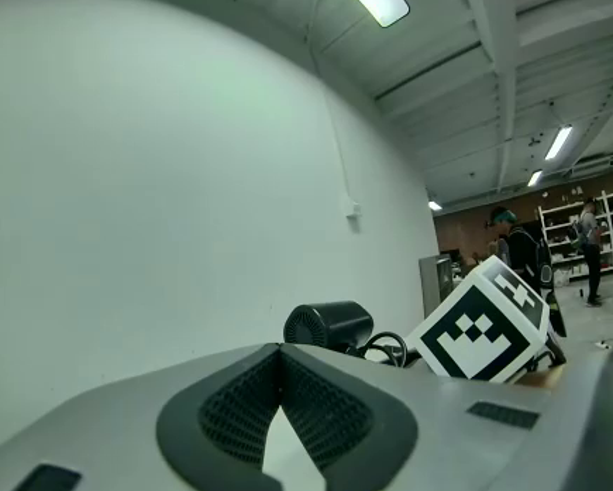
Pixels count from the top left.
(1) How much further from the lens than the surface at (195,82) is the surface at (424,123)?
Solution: roughly 2133 mm
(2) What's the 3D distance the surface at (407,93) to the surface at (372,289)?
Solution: roughly 2114 mm
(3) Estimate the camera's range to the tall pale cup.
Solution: can't see any tall pale cup
